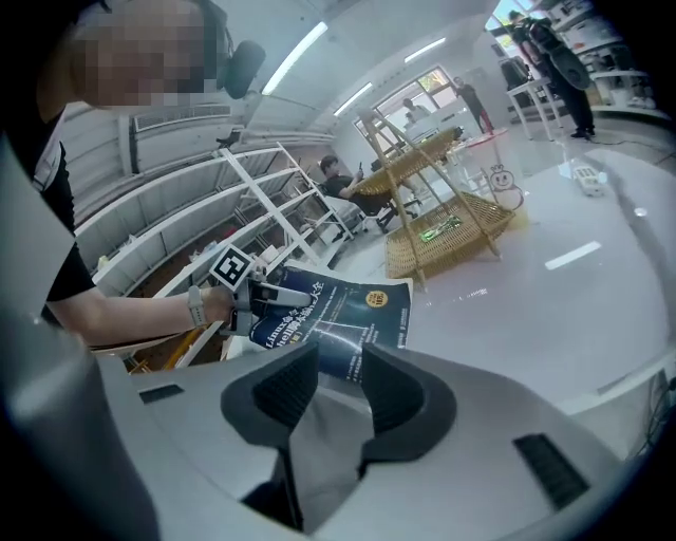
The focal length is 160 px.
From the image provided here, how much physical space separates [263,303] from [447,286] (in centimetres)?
33.4

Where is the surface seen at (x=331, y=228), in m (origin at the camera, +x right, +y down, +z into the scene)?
(-0.181, -0.818, 3.393)

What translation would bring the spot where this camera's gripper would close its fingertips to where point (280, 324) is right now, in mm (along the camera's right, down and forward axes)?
(-92, 45, 140)

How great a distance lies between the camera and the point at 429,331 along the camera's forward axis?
0.734 ft

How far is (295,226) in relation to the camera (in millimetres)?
2716

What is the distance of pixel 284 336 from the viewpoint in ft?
0.757

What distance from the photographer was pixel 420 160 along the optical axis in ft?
0.660

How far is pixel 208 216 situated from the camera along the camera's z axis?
53.49 inches

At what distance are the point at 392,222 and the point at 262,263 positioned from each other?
5.539ft

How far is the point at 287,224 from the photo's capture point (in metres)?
1.747

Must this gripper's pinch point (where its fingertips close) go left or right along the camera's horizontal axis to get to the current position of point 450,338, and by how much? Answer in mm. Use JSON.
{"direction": "right", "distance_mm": 168}

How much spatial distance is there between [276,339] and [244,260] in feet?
0.464

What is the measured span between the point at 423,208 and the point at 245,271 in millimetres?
2112

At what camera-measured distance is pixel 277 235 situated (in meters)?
2.396

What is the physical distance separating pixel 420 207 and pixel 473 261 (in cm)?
198.2

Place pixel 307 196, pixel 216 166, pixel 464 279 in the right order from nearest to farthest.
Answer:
pixel 464 279 → pixel 216 166 → pixel 307 196

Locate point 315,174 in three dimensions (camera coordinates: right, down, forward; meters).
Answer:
(-0.490, -1.857, 2.942)

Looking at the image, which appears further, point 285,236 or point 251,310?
point 285,236

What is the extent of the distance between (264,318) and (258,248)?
210.5cm

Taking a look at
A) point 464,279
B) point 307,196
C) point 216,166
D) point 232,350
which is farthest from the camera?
point 307,196

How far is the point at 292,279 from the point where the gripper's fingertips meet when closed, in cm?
21.2

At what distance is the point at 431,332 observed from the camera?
220 millimetres

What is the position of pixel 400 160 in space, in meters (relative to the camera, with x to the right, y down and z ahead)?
(0.093, -0.161, 0.205)

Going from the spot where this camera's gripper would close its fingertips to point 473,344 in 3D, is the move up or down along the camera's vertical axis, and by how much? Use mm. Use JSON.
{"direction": "down", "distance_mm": 52}

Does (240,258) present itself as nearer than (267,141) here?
Yes

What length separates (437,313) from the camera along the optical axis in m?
0.237

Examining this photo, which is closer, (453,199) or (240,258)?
(240,258)
